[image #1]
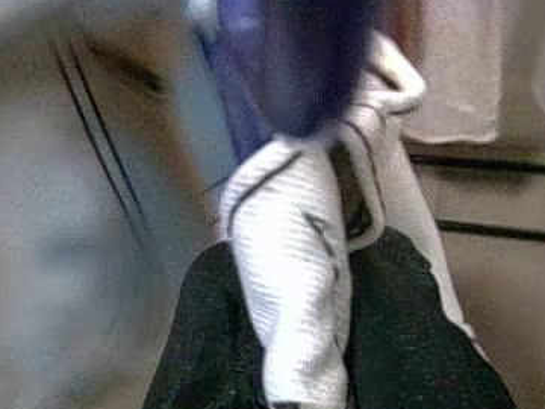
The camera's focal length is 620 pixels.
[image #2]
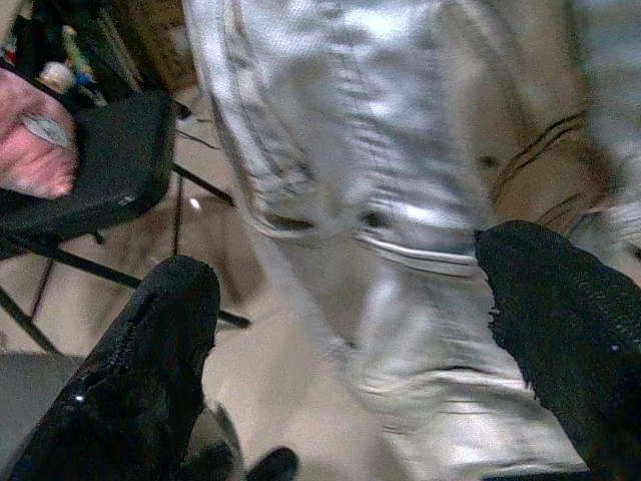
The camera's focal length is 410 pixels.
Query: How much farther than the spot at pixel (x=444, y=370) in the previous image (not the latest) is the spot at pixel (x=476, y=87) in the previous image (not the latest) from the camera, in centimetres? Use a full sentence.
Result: The offset in depth of the spot at pixel (x=476, y=87) in the previous image (not the latest) relative to the spot at pixel (x=444, y=370) in the previous image (not the latest) is 68.7 centimeters.
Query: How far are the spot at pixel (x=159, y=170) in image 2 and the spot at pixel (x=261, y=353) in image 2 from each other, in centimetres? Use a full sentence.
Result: The distance of the spot at pixel (x=159, y=170) in image 2 from the spot at pixel (x=261, y=353) in image 2 is about 42.0 centimeters.
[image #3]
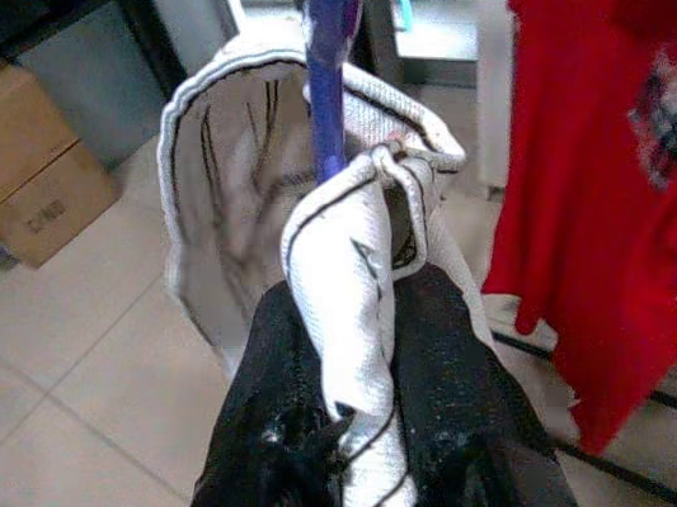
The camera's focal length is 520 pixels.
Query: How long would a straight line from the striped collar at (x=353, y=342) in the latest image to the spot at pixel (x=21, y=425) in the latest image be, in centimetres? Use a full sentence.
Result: The straight-line distance between the striped collar at (x=353, y=342) in the latest image and the spot at pixel (x=21, y=425) in the latest image is 120.1 centimeters.
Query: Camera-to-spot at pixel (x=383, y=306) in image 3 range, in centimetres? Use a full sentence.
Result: The distance from the camera to the spot at pixel (x=383, y=306) in image 3 is 6.2 centimeters.
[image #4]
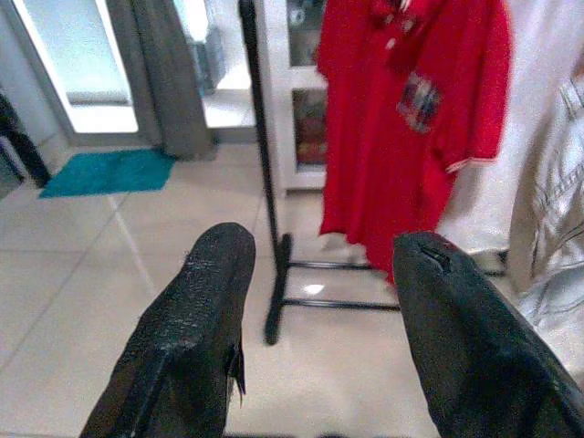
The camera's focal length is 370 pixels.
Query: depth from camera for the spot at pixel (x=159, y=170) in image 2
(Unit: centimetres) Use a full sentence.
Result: The distance from the camera to the spot at pixel (x=159, y=170) in image 2 is 75.5 centimeters.
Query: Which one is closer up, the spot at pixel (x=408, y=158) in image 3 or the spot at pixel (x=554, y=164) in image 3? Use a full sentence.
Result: Of the spot at pixel (x=554, y=164) in image 3 and the spot at pixel (x=408, y=158) in image 3, the one nearer the lens is the spot at pixel (x=408, y=158) in image 3.
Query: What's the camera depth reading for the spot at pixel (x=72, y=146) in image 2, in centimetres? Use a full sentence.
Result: Along the camera's viewing axis, the spot at pixel (x=72, y=146) in image 2 is 79.6 centimeters out.
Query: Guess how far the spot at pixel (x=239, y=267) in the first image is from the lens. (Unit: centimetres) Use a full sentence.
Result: In camera coordinates, the spot at pixel (x=239, y=267) in the first image has a depth of 6.7 centimeters.
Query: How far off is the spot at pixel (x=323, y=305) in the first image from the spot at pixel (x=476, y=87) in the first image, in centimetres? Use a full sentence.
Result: As the crow flies, the spot at pixel (x=476, y=87) in the first image to the spot at pixel (x=323, y=305) in the first image is 74.1 centimeters.
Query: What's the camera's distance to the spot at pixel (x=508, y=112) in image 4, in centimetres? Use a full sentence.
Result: The camera is separated from the spot at pixel (x=508, y=112) in image 4 by 61.2 centimeters.
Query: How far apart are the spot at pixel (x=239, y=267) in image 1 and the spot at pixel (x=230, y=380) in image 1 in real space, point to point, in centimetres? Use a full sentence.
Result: Going straight from the spot at pixel (x=239, y=267) in image 1 to the spot at pixel (x=230, y=380) in image 1 covers 1.3 centimeters.
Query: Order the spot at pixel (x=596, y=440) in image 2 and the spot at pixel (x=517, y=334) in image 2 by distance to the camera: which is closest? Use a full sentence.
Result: Of the spot at pixel (x=517, y=334) in image 2 and the spot at pixel (x=596, y=440) in image 2, the one nearer the lens is the spot at pixel (x=596, y=440) in image 2.
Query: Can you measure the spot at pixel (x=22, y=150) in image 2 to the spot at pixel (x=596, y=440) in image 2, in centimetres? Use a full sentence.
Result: The distance of the spot at pixel (x=22, y=150) in image 2 from the spot at pixel (x=596, y=440) in image 2 is about 92.6 centimeters.
